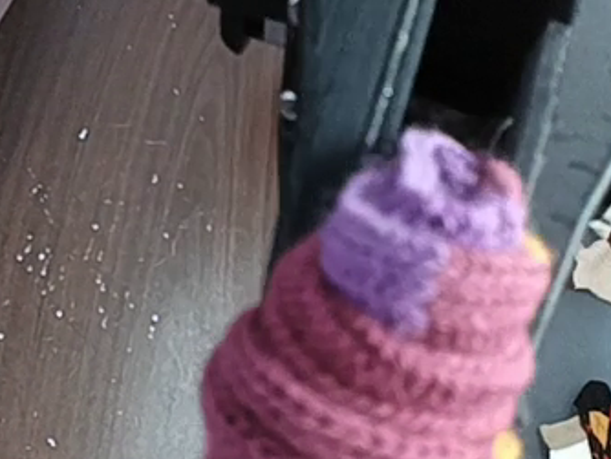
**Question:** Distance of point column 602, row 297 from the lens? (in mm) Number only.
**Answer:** 660

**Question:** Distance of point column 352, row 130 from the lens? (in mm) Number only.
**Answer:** 66

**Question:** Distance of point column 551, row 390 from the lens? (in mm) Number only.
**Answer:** 561

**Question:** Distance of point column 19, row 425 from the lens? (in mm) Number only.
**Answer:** 329

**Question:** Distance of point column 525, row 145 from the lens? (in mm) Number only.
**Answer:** 65

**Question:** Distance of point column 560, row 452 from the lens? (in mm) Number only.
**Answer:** 523

